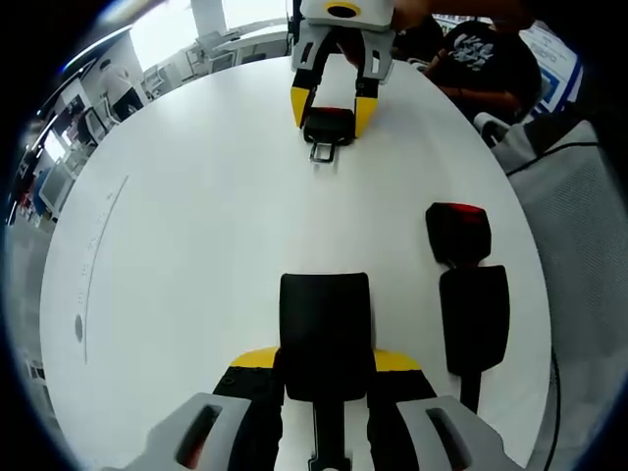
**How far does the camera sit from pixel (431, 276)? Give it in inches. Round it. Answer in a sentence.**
Measured from the camera, pixel (431, 276) is 6in away.

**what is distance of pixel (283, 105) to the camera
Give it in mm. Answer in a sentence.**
In this image, the depth of pixel (283, 105) is roughly 230mm.

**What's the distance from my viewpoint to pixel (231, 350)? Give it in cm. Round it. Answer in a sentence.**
Relative to the camera, pixel (231, 350) sits at a depth of 12cm.

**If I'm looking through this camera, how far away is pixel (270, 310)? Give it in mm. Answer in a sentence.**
From the viewpoint of this photo, pixel (270, 310) is 133mm away.

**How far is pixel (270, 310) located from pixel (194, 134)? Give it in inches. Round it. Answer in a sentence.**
Between pixel (270, 310) and pixel (194, 134), the distance is 10in.

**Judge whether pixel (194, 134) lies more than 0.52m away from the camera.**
No.

